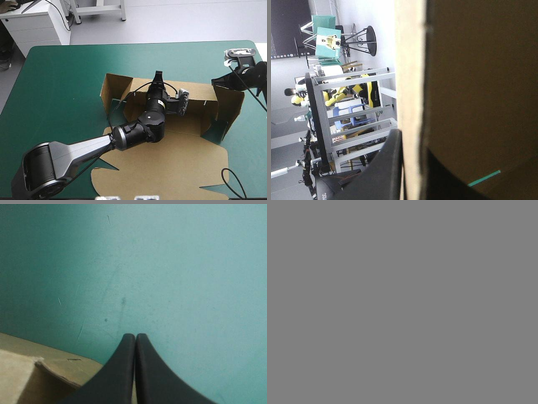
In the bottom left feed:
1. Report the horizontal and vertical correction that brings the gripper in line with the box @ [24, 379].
6.4 cm left, then 1.5 cm down
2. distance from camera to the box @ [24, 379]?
12.0 cm
